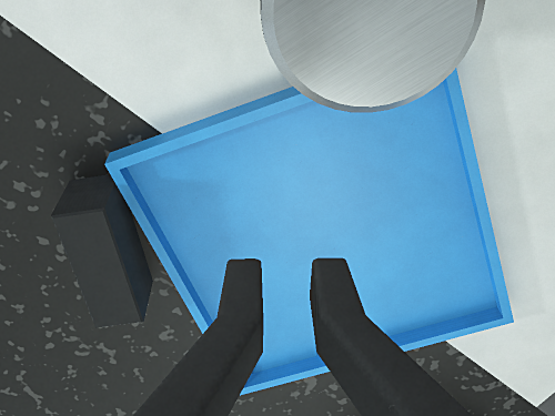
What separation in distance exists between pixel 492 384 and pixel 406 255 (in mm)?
142

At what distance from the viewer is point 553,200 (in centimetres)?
36.8

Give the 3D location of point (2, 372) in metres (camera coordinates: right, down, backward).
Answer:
(-0.199, 0.119, -0.431)

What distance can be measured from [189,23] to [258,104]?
5.5cm

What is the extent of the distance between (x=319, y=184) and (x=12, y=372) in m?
0.27

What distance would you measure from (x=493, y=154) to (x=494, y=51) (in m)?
0.06

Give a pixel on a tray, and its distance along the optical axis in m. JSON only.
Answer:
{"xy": [324, 203], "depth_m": 0.360}

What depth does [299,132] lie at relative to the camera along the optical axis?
1.096 ft

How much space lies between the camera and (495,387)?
0.45 metres

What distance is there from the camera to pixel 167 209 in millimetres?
358

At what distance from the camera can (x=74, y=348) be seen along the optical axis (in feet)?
1.38

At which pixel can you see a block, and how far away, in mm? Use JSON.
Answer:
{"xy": [103, 251], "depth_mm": 327}

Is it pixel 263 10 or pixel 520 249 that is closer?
pixel 263 10

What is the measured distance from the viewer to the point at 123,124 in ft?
1.09

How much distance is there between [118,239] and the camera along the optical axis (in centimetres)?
32.9

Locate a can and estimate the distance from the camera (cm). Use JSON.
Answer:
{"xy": [369, 6], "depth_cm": 19.4}

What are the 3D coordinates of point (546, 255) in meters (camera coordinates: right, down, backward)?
(0.170, 0.030, -0.390)

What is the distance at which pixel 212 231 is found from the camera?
36.8 centimetres
